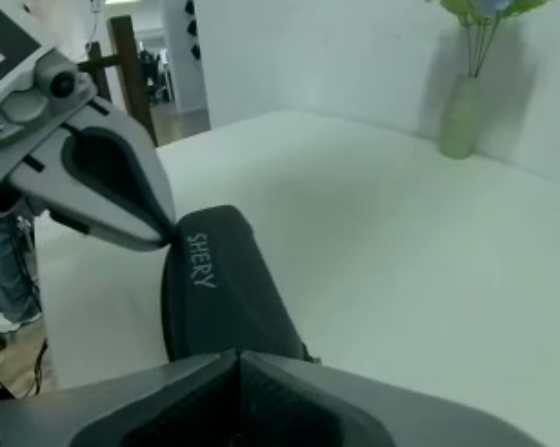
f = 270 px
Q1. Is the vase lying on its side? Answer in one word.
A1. No

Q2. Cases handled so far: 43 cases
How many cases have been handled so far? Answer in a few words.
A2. 43 cases

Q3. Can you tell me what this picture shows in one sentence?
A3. Robot grippers are at a dark case marked "SHERY" on a white table, with a green vase of flowers standing near the wall.

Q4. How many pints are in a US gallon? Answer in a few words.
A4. 8 pints

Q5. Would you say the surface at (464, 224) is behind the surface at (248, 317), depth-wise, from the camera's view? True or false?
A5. true

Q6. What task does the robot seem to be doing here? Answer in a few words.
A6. Handling a dark case

